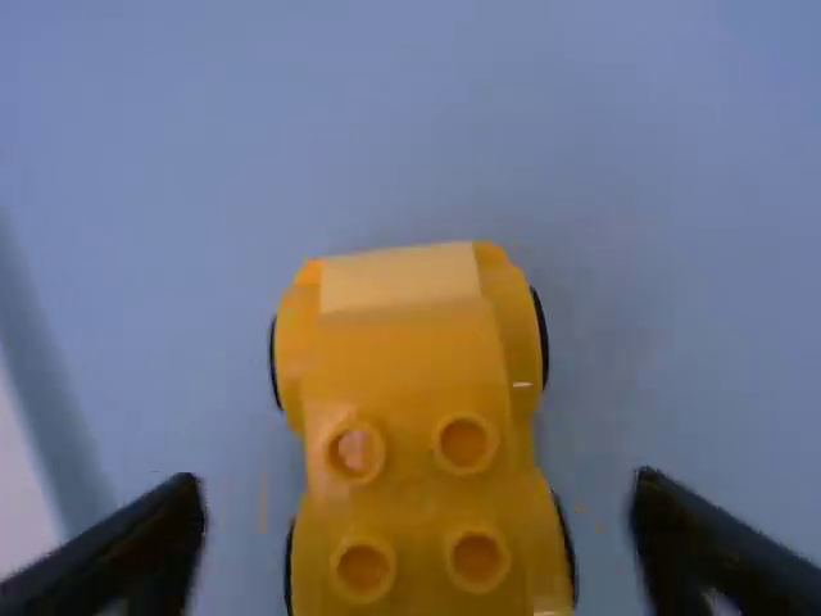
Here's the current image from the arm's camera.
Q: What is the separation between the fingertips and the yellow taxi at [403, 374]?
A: Approximately 26 mm.
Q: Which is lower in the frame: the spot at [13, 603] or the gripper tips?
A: The spot at [13, 603].
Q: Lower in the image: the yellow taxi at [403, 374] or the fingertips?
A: The fingertips.
